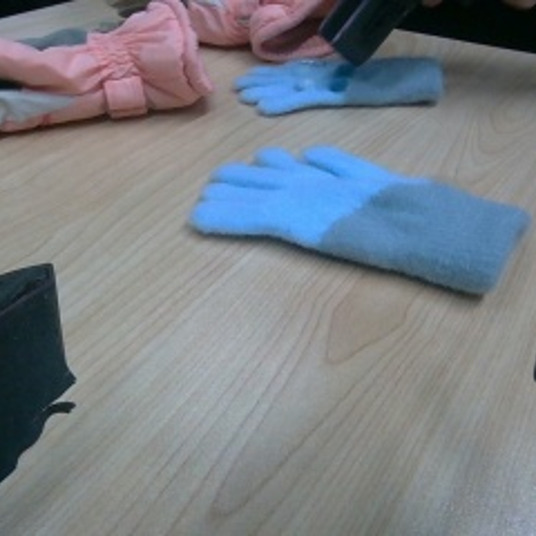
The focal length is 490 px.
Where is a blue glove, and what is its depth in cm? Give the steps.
Pixel: (302, 83)
Edges: (240, 91), (440, 75)
Apparent size = sqrt((440 - 240)**2 + (91 - 75)**2) = 201 px
Real size ~ 12.9 cm
Distance from the camera = focal length * real size / apparent size = 490 * 12.9 / 201 = 31.4 cm
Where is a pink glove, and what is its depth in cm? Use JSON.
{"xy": [275, 25], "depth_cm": 34.8}
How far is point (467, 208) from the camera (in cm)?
20.0
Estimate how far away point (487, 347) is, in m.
0.162
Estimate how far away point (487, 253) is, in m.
0.178
